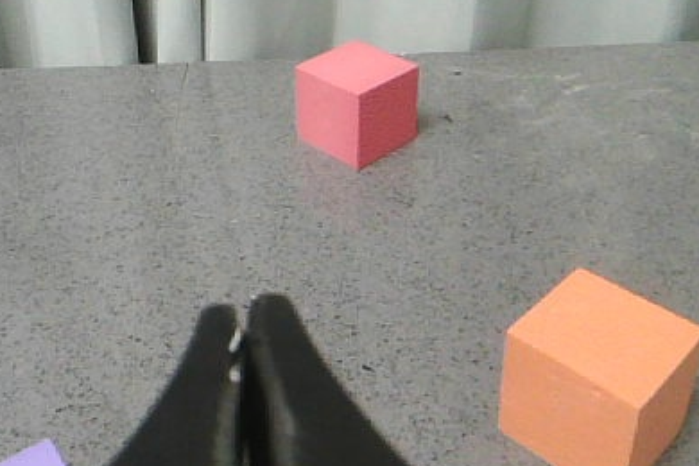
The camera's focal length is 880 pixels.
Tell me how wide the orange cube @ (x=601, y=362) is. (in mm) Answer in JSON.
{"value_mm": 89}
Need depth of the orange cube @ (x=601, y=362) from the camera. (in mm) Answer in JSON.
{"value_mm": 364}
